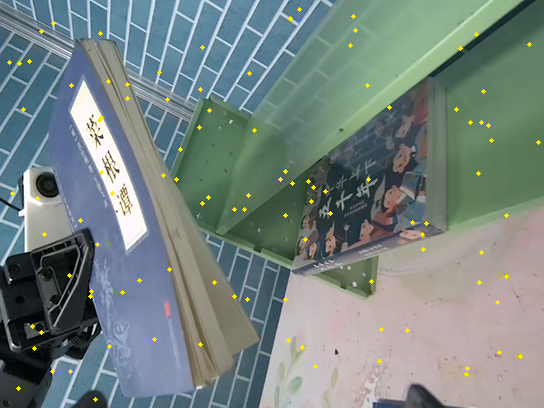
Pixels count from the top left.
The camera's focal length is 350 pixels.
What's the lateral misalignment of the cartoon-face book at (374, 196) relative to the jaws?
5.7 inches right
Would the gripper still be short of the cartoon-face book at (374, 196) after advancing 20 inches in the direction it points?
No
